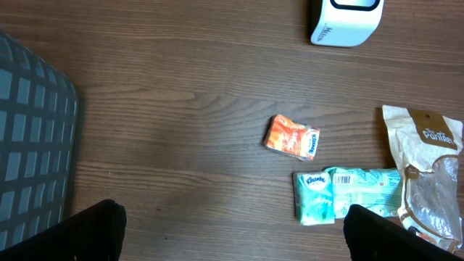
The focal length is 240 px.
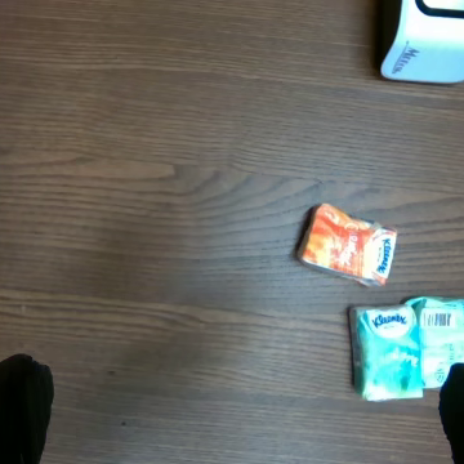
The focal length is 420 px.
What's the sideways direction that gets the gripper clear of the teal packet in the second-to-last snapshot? Left
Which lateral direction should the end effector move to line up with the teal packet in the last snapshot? Right
